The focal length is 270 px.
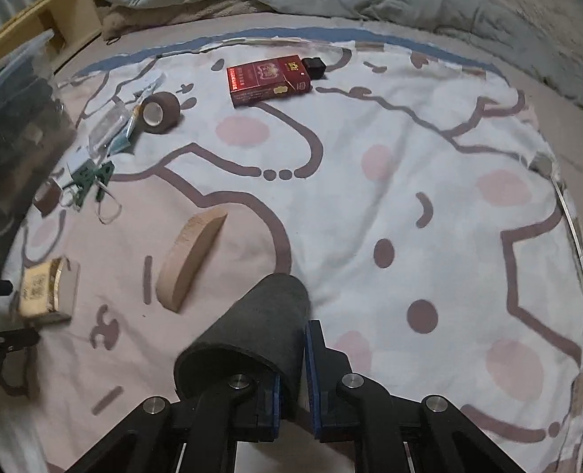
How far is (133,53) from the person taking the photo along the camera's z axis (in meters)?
0.438

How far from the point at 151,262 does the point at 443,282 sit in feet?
0.719

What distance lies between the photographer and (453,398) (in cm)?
13.1

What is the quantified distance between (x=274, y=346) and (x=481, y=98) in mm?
363

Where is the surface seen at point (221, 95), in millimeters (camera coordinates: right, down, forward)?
(-85, -173, 295)

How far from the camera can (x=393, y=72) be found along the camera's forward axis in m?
0.282

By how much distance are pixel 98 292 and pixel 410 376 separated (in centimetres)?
24.5

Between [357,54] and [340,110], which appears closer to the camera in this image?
[340,110]

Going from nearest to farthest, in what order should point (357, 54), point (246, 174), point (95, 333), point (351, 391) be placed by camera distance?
point (351, 391), point (95, 333), point (246, 174), point (357, 54)

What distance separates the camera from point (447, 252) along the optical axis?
18.1cm

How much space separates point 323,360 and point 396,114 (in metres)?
0.259

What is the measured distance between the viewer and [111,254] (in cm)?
20.3

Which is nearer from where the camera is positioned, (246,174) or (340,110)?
(246,174)

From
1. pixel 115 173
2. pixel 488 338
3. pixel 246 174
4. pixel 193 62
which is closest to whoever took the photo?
pixel 488 338

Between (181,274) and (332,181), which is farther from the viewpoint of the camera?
(332,181)

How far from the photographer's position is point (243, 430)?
2.30 inches

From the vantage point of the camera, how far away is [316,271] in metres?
0.185

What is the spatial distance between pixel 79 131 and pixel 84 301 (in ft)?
1.089

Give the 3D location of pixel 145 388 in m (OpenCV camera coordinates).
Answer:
(-0.102, 0.103, 0.149)

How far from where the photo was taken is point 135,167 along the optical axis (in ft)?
0.836

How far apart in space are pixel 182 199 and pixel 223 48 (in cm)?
26.5

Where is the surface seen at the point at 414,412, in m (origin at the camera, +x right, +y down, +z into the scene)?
(0.035, 0.049, 0.061)

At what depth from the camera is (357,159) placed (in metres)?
0.229
